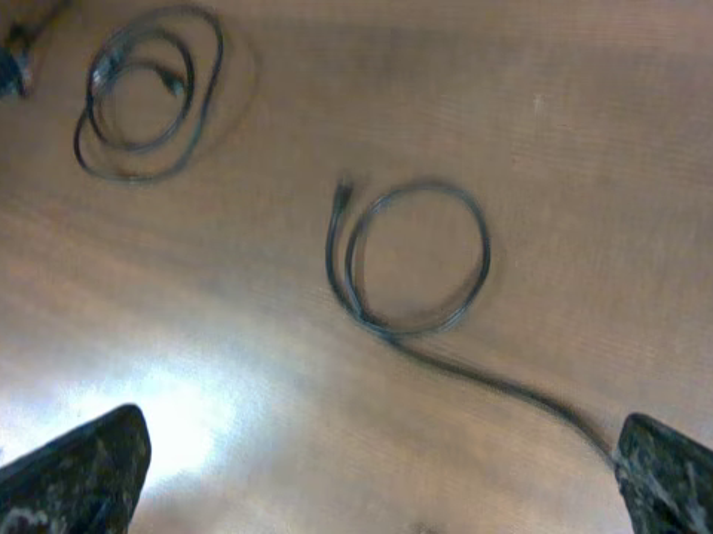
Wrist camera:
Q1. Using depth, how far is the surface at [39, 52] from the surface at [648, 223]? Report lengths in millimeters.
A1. 732 mm

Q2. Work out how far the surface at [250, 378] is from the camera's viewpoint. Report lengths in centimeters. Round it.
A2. 44 cm

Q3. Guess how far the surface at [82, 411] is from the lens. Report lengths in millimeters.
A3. 540 mm

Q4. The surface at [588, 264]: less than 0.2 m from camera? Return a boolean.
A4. false

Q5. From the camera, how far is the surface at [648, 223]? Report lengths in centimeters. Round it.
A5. 31 cm

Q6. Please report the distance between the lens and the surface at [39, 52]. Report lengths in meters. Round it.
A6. 0.64 m

